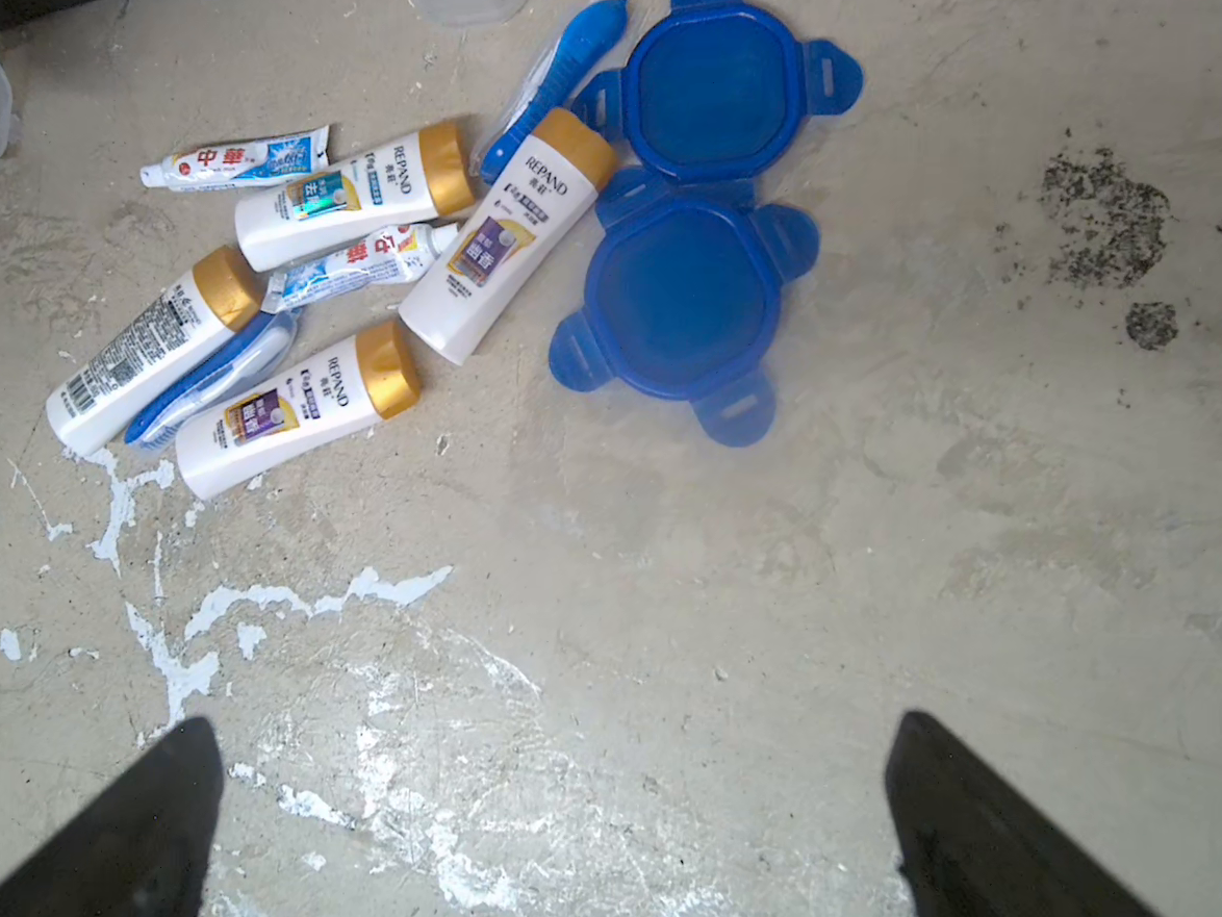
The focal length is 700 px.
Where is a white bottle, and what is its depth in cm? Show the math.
Location: (556, 174)
Edge pixels: (423, 341), (591, 130)
Size in the image = sqrt((591 - 423)^2 + (341 - 130)^2) = 270 px
Actual size ≈ 11.8 cm
Depth = focal length * actual size / size in the image = 700 * 11.8 / 270 = 30.6 cm
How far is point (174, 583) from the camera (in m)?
0.354
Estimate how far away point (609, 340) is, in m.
0.315
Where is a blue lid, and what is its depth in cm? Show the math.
Location: (709, 101)
Edge pixels: (654, 169), (782, 22)
Size in the image = sqrt((782 - 654)^2 + (169 - 22)^2) = 195 px
Actual size ≈ 8.6 cm
Depth = focal length * actual size / size in the image = 700 * 8.6 / 195 = 30.9 cm
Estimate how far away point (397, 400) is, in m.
0.324
